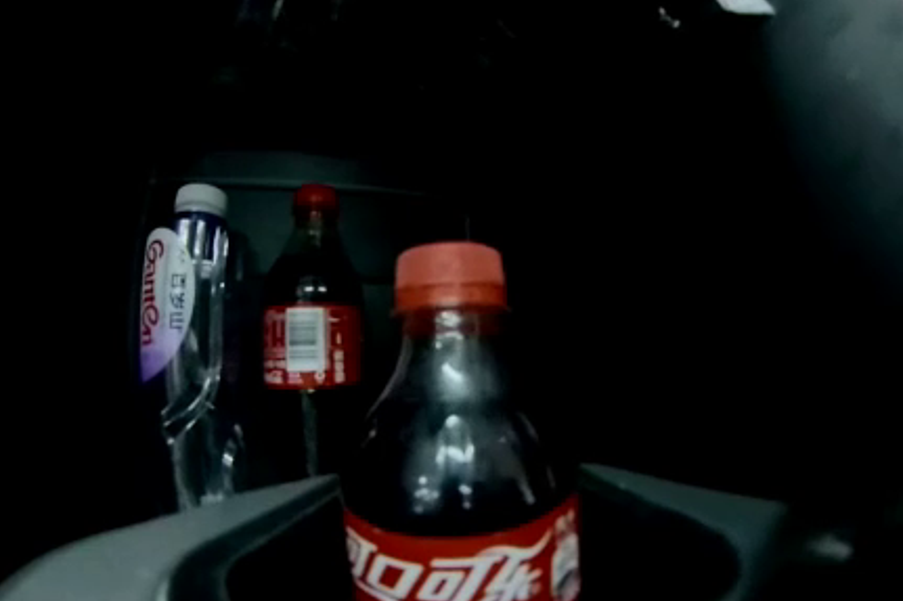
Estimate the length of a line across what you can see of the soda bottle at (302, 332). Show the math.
Physical size ≈ 6.3 cm
Endpoints: (264, 332), (360, 333)
Apparent size = √((360 - 264)² + (333 - 332)²) = 96 px
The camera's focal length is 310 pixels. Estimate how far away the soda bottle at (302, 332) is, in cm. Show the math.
Distance = focal length · physical size / apparent size = 310 · 6.3 / 96 = 20.3 cm
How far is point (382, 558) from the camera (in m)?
0.093
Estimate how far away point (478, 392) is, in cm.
10.4
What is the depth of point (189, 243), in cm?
15.8
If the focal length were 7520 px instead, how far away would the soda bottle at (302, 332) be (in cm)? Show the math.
Distance = focal length · physical size / apparent size = 7520 · 6.3 / 96 = 493.5 cm
